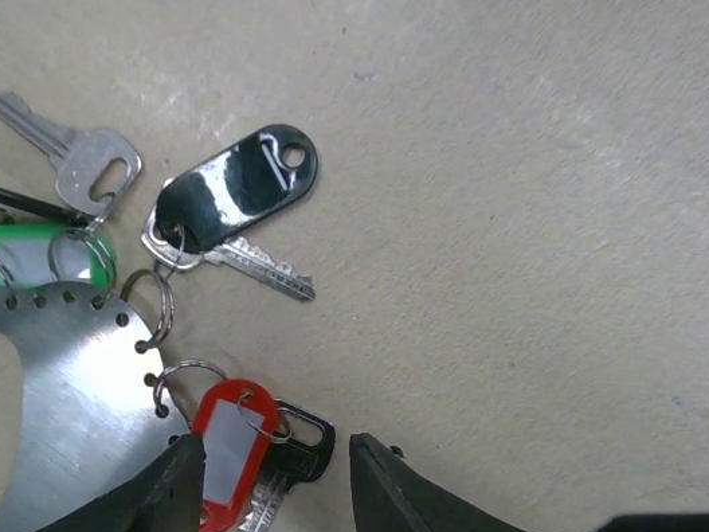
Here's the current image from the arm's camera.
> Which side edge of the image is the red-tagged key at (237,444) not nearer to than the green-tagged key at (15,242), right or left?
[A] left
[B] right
[A] left
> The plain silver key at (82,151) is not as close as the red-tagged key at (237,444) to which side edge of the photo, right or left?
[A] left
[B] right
[B] right
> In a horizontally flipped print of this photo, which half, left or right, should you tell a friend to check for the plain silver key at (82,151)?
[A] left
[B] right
[B] right
